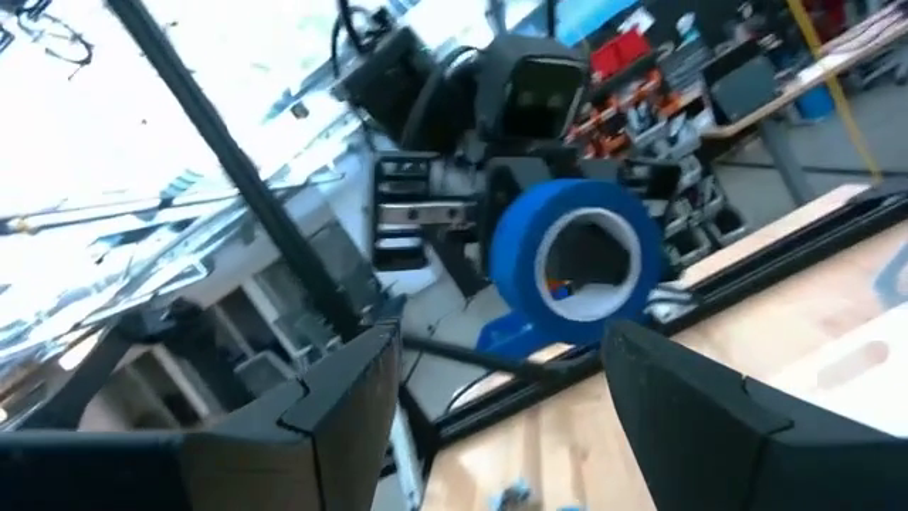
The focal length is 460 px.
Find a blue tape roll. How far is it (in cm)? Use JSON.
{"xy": [565, 200], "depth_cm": 16.2}
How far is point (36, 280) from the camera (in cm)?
404.1
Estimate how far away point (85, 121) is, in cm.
328.6
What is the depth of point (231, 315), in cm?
465.0
